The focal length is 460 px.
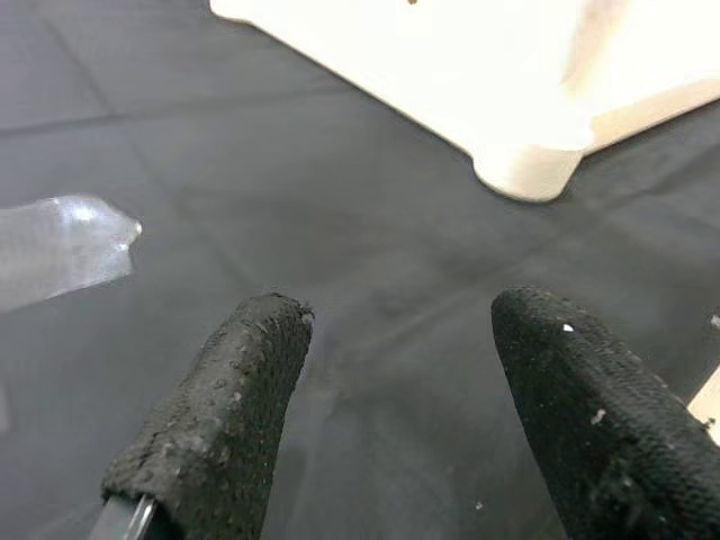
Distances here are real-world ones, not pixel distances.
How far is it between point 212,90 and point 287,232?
17.1 cm

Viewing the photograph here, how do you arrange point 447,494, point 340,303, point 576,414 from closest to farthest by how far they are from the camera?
point 576,414 < point 447,494 < point 340,303

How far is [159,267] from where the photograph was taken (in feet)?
0.621

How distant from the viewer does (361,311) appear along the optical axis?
19.0 cm

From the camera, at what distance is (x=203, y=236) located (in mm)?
207

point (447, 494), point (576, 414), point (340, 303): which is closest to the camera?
point (576, 414)

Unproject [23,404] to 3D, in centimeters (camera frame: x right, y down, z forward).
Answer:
(-10.2, 3.9, 13.8)

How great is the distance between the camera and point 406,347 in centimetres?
18.0

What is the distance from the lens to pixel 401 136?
0.298 meters

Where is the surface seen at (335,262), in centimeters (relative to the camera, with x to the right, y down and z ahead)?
(-1.2, -0.5, 20.9)

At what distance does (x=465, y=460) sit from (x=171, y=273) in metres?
0.132

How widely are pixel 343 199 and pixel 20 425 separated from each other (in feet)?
0.538

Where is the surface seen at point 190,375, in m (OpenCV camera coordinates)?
(-0.026, 0.015, 0.069)

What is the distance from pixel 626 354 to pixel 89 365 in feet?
0.507

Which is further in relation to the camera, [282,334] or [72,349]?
[72,349]

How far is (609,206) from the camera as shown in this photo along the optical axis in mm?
271

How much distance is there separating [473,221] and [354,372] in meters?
0.117

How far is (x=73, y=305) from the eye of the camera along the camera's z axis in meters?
0.168

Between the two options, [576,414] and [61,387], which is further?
[61,387]

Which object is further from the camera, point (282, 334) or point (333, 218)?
point (333, 218)

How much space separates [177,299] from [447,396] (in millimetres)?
108

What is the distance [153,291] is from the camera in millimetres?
179

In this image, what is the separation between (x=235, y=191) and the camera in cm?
23.6
